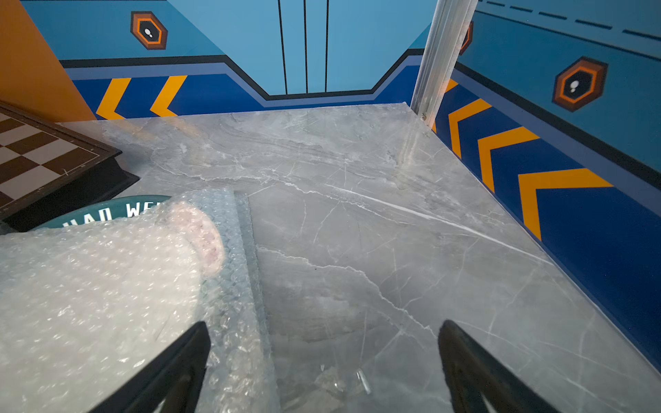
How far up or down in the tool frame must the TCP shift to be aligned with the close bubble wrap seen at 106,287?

You'd move 24 millimetres down.

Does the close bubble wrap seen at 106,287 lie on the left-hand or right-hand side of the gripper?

Left!

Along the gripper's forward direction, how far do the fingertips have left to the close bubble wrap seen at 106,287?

46 millimetres along the approach axis.

